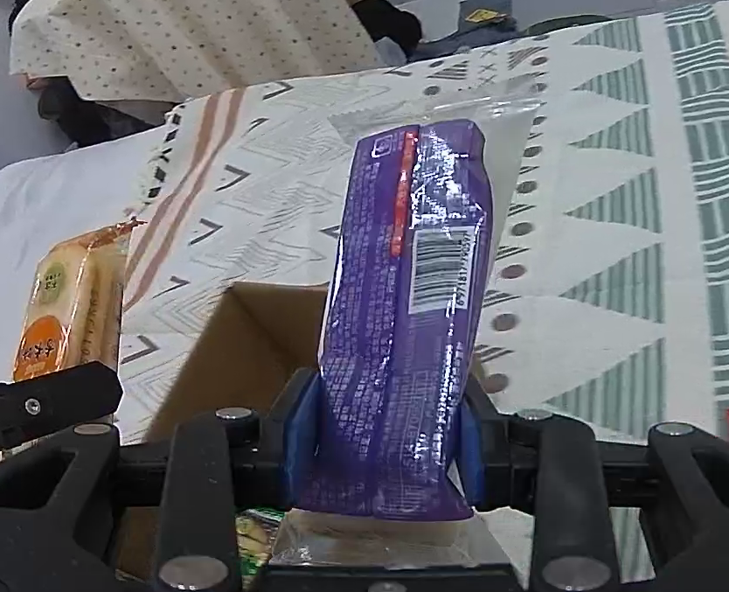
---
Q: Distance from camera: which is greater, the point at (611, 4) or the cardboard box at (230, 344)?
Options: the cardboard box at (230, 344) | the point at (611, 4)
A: the point at (611, 4)
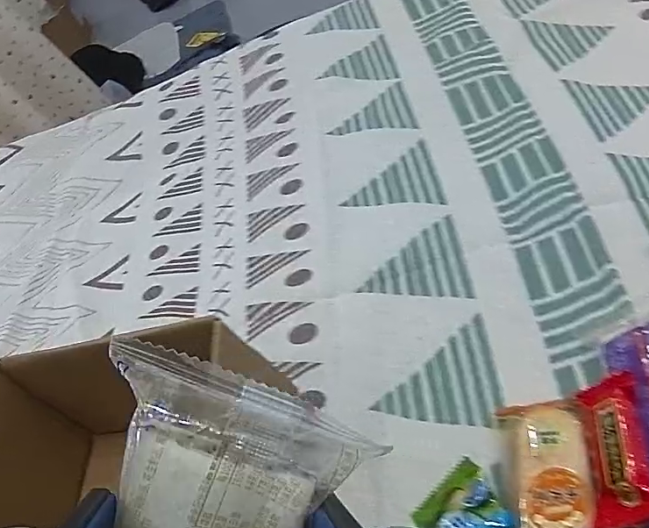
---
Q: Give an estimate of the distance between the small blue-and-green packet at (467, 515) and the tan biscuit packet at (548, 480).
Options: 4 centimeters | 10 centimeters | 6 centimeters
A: 4 centimeters
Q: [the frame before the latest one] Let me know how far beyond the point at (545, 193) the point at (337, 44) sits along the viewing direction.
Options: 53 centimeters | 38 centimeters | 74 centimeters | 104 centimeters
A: 53 centimeters
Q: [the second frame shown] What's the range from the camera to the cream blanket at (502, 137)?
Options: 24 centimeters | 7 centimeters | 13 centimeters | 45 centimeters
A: 45 centimeters
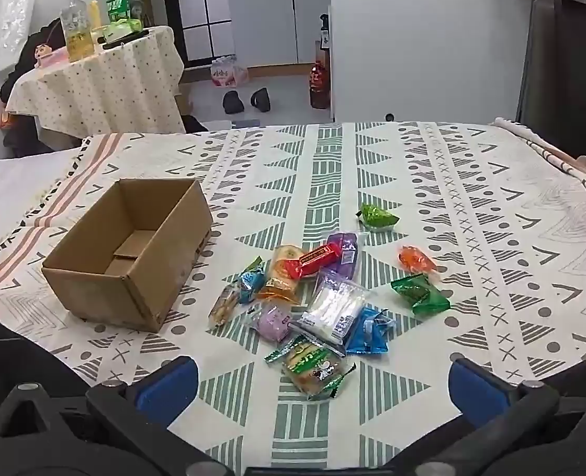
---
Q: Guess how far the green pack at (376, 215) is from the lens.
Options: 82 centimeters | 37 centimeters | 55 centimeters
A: 55 centimeters
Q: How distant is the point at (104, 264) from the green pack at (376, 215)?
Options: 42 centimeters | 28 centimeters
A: 42 centimeters
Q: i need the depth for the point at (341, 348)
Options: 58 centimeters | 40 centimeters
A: 40 centimeters
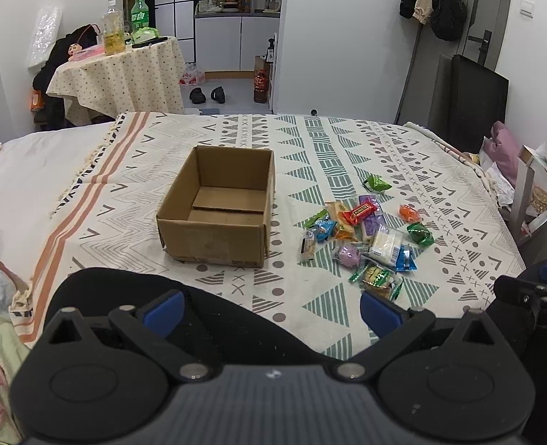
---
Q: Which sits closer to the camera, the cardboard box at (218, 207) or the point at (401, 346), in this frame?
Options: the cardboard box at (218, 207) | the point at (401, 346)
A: the point at (401, 346)
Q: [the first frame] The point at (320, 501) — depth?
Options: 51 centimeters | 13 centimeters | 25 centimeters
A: 13 centimeters
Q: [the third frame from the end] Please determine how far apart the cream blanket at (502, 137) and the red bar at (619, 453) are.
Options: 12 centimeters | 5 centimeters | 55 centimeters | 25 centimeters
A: 25 centimeters
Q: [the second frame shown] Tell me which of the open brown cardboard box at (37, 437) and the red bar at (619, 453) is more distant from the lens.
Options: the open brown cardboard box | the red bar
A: the open brown cardboard box
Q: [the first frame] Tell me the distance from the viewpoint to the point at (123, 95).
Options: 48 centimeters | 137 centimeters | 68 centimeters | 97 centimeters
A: 97 centimeters
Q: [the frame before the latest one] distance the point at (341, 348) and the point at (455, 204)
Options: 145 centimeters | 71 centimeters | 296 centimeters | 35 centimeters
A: 35 centimeters
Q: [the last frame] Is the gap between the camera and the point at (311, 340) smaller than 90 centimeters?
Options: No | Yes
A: Yes
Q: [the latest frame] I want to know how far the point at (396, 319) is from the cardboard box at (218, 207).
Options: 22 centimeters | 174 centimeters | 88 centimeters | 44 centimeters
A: 44 centimeters
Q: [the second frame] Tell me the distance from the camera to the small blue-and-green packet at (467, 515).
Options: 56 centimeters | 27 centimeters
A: 27 centimeters
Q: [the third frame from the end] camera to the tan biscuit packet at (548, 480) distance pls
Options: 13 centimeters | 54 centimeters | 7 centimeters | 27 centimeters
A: 27 centimeters
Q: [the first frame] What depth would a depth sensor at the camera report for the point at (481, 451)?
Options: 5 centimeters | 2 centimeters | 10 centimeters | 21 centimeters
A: 10 centimeters
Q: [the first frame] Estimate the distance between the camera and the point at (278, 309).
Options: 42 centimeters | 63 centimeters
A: 42 centimeters
